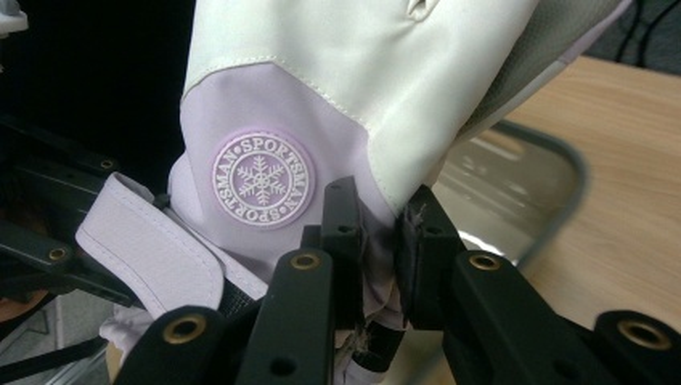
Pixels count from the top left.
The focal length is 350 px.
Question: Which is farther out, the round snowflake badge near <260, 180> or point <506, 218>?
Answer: point <506, 218>

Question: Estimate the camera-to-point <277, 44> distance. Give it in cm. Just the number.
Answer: 8.6

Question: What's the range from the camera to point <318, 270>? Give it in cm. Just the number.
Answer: 6.6

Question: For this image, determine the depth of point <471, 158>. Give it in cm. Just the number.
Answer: 32.7

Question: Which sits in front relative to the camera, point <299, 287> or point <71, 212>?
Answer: point <299, 287>

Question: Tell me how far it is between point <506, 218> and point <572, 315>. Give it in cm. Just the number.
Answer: 9.0

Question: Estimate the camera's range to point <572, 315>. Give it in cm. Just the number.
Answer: 25.3

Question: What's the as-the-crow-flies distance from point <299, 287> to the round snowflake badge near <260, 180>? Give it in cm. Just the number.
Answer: 4.2

